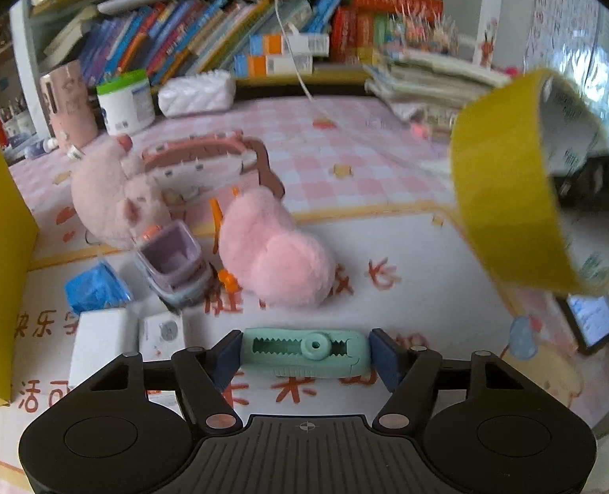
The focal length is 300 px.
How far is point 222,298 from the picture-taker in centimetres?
19.3

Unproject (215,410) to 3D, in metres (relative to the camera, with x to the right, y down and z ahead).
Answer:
(-0.022, 0.040, 0.062)

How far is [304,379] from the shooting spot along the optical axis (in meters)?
0.155

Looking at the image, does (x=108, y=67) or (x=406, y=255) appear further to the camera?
(x=108, y=67)

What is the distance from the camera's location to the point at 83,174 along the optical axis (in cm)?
18.9

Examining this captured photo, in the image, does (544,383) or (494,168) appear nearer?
(494,168)

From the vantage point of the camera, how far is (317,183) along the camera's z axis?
0.291 m

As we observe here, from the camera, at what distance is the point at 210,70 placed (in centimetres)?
50.3

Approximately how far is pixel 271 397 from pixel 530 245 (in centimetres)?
14.3

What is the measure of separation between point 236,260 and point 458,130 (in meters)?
0.136

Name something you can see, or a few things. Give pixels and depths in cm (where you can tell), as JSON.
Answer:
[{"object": "blue wrapper", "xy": [94, 287], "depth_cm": 16.9}, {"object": "yellow box", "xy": [7, 268]}, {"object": "purple toy cart", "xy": [173, 260], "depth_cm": 17.4}, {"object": "mint green toothed clip", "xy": [306, 352], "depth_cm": 13.1}, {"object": "pink plush pig", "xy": [110, 197], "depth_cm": 18.8}, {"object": "pink fluffy toy", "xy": [276, 252], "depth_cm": 16.0}]

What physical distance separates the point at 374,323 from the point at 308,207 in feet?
0.409

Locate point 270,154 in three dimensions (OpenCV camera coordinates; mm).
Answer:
(-40, -109, 334)

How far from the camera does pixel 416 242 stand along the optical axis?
235 millimetres

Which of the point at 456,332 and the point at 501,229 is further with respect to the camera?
the point at 456,332

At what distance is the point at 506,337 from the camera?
169mm

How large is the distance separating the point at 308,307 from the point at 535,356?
0.573ft

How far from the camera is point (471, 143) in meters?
0.075
